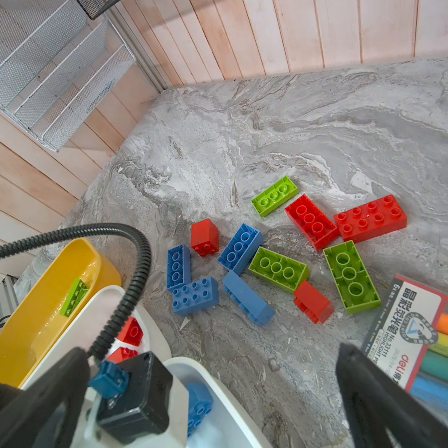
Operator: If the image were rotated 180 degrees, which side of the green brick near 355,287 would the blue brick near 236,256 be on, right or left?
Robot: right
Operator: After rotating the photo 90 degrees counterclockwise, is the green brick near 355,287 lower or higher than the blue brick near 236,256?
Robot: higher
